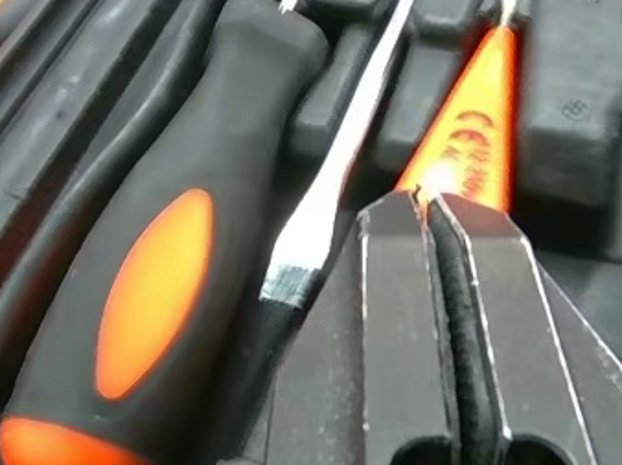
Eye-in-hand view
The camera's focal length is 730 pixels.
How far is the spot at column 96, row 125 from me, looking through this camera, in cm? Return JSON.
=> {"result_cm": 12.1}
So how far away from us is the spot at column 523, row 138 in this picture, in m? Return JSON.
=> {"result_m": 0.113}
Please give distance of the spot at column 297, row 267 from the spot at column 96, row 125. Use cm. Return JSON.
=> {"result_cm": 4.3}
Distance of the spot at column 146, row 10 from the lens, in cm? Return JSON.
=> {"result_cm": 13.0}
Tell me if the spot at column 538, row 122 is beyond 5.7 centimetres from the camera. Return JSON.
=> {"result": true}
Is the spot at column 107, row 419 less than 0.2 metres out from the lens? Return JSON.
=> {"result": true}
